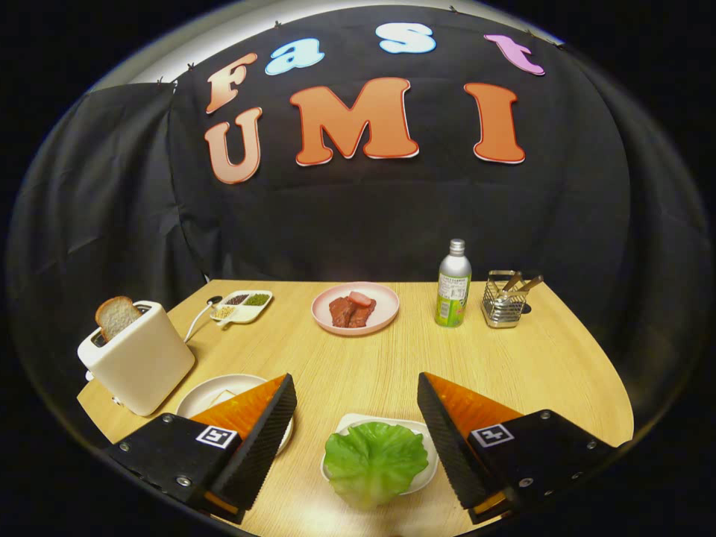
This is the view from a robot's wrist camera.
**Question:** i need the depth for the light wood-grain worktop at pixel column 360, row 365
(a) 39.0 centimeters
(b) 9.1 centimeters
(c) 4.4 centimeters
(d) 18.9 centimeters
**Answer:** a

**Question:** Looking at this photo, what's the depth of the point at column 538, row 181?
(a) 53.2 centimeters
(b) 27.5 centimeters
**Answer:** a

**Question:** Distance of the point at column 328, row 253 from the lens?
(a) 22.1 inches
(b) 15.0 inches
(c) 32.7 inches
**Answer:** c

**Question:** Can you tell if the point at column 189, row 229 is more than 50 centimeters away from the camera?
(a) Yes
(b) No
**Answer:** a

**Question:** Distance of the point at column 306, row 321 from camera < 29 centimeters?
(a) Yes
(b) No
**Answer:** b

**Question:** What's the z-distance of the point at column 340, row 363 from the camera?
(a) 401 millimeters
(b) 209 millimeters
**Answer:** a

